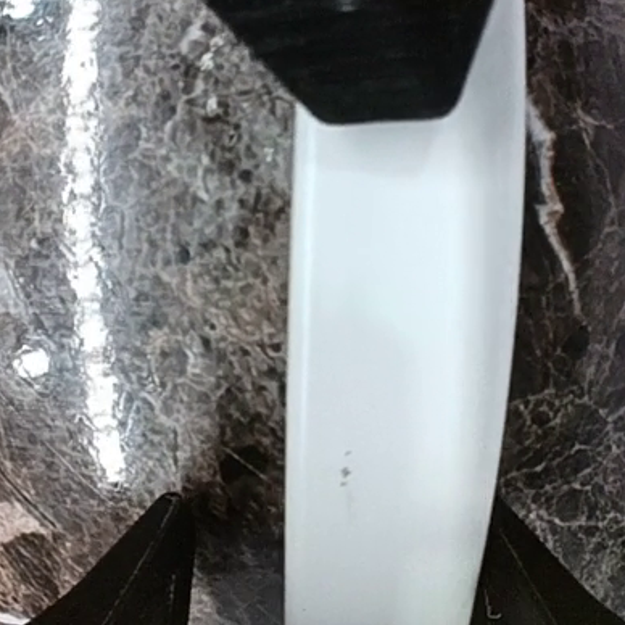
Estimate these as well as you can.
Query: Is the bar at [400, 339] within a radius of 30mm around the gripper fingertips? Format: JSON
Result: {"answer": false}
